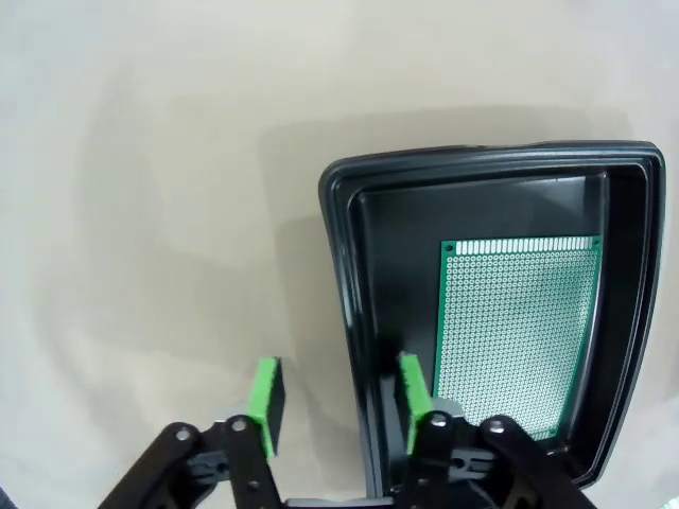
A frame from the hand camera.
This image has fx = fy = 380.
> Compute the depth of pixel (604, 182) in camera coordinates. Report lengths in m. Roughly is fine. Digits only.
0.14
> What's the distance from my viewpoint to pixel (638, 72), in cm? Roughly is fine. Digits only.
13
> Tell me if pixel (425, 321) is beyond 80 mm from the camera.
Yes.
